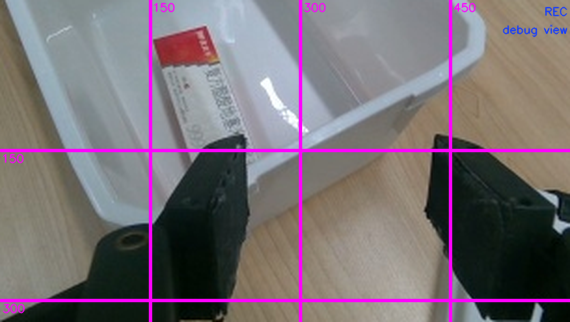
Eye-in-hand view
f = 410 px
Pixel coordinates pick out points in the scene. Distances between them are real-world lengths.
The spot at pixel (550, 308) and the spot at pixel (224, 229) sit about 59 millimeters from each other.
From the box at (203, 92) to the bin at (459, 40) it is 163 millimeters.
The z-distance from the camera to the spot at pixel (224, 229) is 80 millimeters.
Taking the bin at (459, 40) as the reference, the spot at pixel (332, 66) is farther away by 131 millimeters.
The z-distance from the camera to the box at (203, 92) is 273 millimeters.
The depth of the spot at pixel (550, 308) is 68 millimeters.
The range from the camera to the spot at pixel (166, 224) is 73 millimeters.
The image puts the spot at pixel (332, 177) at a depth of 252 millimeters.
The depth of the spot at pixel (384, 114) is 166 millimeters.
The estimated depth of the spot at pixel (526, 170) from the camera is 289 millimeters.
